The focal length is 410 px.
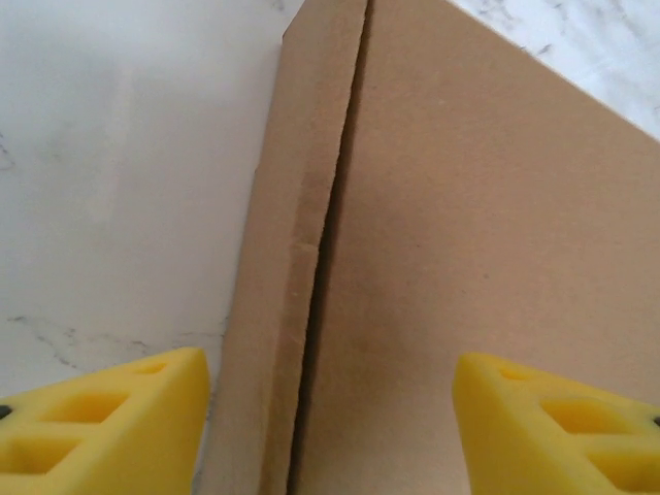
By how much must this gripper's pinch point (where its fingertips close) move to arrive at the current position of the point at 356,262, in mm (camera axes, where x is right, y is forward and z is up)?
(6, 4, 26)

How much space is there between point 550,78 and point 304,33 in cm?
8.3

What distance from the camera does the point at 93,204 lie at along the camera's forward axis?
11.4cm

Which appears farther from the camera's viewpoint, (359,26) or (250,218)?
(250,218)

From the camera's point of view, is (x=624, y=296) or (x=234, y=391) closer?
(x=234, y=391)

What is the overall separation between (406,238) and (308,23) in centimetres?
6.9

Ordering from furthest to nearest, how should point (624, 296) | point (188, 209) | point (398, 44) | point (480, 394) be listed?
1. point (624, 296)
2. point (188, 209)
3. point (398, 44)
4. point (480, 394)

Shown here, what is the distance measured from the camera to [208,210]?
129mm

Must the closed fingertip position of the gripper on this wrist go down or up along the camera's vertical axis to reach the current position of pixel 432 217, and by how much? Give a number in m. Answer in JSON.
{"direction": "up", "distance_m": 0.038}

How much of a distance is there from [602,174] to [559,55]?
0.115 metres

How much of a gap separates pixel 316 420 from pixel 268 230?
0.049 meters

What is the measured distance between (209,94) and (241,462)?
10.9 centimetres

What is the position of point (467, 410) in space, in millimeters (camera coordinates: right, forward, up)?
(30, 87, -36)

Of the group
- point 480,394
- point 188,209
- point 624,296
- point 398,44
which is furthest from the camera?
point 624,296

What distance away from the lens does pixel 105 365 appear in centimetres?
11.4

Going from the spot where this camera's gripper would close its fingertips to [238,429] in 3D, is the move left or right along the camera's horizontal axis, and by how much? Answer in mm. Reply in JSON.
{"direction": "left", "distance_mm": 24}

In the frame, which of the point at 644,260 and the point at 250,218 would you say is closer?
the point at 250,218

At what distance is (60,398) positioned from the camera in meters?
0.068

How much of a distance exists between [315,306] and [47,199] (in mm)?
80

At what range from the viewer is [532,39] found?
0.212 meters

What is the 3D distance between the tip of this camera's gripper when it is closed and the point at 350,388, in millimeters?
7

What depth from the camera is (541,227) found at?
0.429 ft

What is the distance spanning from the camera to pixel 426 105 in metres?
0.110

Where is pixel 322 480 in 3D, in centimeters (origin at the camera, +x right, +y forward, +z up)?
(-0.1, 9.4, -5.5)

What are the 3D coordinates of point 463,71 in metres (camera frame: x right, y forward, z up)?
(0.039, 0.117, 0.051)

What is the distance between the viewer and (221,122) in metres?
0.132

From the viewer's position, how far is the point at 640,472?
5.8 centimetres
